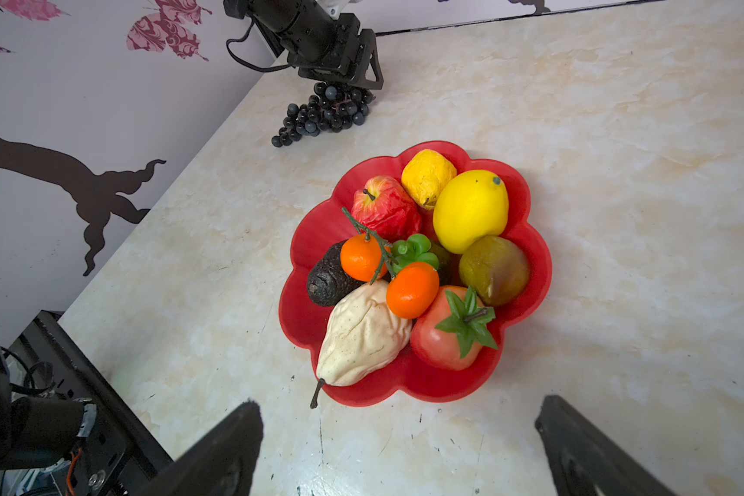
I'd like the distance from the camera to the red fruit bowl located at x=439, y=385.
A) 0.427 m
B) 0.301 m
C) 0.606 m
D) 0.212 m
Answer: D
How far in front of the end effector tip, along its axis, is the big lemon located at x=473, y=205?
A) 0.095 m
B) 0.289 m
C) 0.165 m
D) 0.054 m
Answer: C
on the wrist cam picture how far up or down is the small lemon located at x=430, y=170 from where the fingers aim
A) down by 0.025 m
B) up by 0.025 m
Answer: B
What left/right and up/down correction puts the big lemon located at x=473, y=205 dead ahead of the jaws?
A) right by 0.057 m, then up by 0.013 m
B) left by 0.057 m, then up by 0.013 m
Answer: A
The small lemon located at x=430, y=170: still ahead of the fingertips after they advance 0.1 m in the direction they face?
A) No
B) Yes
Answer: B
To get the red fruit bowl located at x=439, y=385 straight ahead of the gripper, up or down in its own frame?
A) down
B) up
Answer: A
